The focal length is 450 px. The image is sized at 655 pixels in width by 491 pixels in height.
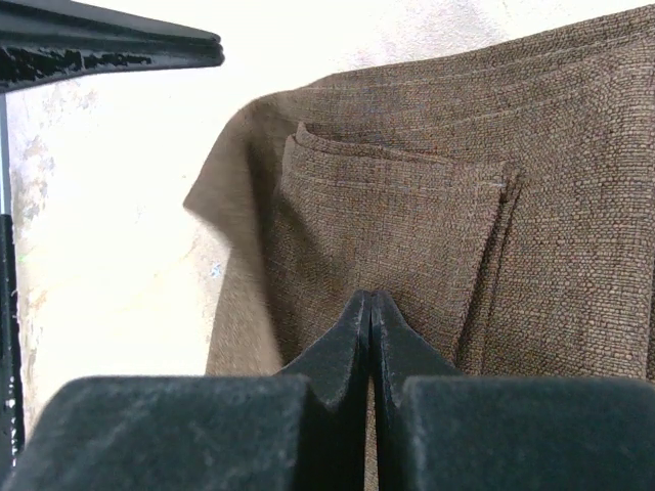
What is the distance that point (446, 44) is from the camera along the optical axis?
15.4 cm

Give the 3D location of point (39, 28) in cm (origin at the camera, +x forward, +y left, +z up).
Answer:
(12.7, 7.6, 5.8)

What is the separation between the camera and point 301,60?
0.202m

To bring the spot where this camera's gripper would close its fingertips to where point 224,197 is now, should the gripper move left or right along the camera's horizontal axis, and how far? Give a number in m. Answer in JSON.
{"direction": "left", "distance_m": 0.056}

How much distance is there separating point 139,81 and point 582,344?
29.8 centimetres

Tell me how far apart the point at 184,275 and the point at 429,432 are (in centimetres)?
21.9

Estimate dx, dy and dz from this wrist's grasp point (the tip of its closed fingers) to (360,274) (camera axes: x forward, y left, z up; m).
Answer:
(0.005, 0.003, 0.008)

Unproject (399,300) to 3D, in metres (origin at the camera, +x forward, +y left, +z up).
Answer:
(0.141, -0.023, -0.018)

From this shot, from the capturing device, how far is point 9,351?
360mm

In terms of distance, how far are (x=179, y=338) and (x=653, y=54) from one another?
221 millimetres

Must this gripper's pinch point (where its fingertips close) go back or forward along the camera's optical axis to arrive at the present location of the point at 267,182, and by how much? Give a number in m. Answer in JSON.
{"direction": "forward", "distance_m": 0.037}

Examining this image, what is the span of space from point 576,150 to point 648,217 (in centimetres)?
2.6

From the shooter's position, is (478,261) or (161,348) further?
(161,348)

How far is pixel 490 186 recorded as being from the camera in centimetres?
12.6

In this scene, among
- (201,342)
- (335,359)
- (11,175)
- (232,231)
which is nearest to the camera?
(335,359)

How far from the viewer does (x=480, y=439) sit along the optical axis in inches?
1.18

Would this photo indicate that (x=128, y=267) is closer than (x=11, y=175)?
Yes

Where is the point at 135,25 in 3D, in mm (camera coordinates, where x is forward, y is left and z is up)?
(139, 56, 66)

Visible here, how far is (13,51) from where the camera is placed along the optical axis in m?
0.116

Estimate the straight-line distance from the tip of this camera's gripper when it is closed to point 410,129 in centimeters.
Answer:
5.9

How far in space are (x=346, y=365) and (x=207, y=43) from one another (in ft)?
0.364

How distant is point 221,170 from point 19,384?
0.276m

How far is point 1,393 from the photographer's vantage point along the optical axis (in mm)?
357

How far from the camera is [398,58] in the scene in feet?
0.547

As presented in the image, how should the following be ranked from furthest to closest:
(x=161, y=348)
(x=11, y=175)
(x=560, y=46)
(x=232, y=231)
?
(x=11, y=175)
(x=161, y=348)
(x=232, y=231)
(x=560, y=46)

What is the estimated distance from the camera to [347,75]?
6.88 inches

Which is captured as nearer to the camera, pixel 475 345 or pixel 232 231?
pixel 475 345
